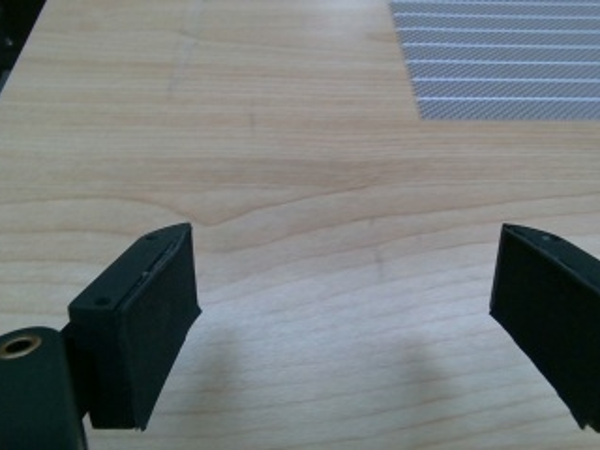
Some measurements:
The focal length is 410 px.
Is the spot at (83, 30) more in the foreground than the spot at (21, 284)?
=> No.
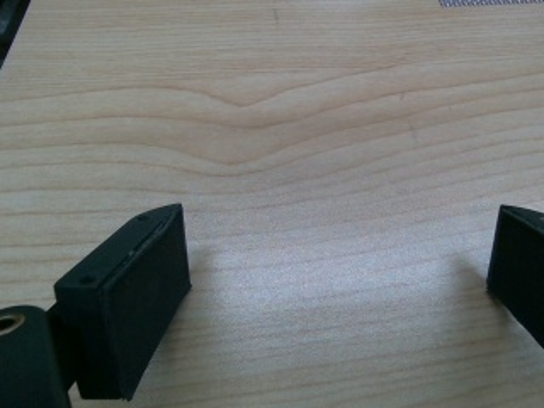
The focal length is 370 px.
Is the spot at (500, 48) more in the foreground than the spot at (232, 328)?
=> No.
